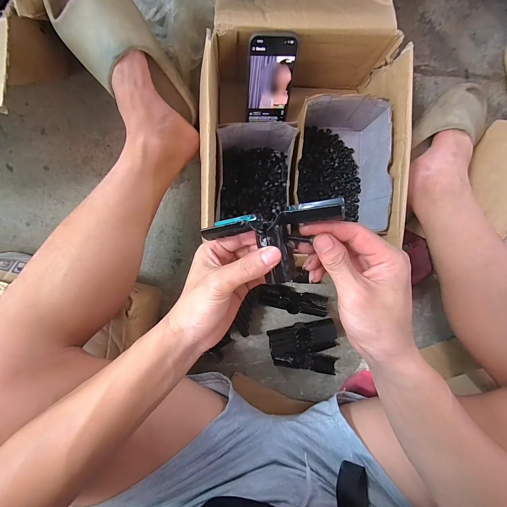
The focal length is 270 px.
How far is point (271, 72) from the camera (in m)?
0.424
